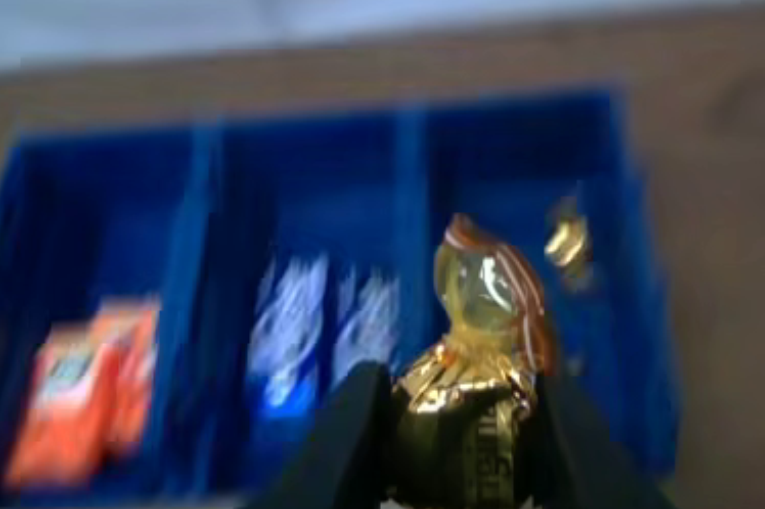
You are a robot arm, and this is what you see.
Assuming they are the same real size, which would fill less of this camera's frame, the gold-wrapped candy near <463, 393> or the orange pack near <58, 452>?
The orange pack.

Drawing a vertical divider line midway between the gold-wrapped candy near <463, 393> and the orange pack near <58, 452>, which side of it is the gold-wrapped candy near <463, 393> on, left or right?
Right.

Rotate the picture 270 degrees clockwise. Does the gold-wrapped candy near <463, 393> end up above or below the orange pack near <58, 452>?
Above.

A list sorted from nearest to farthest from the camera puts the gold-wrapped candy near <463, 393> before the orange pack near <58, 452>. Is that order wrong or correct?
Correct.

